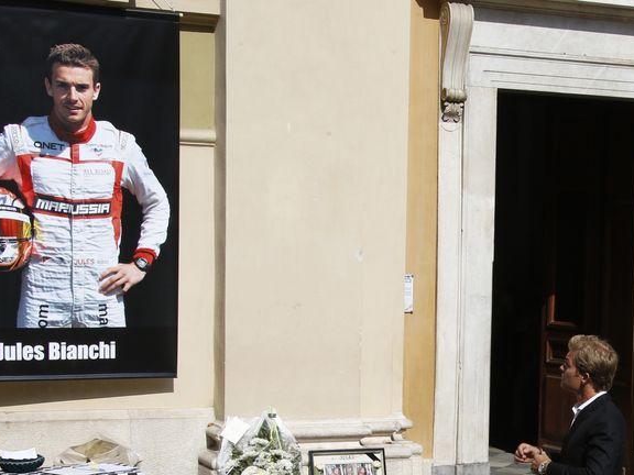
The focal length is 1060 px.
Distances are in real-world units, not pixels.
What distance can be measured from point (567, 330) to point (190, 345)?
4028 mm

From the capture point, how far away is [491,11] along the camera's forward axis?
25.7ft

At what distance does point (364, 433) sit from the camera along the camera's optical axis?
23.4 ft

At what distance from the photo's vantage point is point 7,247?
21.1 feet

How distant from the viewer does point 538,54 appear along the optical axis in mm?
7941

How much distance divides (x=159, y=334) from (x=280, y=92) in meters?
1.78

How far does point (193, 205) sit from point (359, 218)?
113cm

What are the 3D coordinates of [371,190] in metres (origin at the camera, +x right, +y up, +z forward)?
(0.37, 0.32, 7.23)

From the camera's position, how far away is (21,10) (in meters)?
6.46

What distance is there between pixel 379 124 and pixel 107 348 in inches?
92.9

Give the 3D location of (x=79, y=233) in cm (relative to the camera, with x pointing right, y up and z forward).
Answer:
(-150, 2, 663)

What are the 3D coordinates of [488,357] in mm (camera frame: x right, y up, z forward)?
(1254, -884, 7789)

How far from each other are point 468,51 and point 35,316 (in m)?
3.58

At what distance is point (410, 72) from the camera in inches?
300

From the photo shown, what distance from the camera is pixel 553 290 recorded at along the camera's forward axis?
9718 millimetres

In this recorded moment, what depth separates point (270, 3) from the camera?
6.93 metres

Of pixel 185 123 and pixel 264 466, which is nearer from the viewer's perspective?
pixel 264 466

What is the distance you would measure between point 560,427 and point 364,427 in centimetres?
311

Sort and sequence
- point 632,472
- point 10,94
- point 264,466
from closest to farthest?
point 264,466
point 10,94
point 632,472

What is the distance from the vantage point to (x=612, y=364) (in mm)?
5047

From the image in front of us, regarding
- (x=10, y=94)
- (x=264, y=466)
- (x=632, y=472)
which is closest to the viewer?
(x=264, y=466)

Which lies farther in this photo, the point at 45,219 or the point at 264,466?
the point at 45,219

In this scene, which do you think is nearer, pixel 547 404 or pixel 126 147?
pixel 126 147
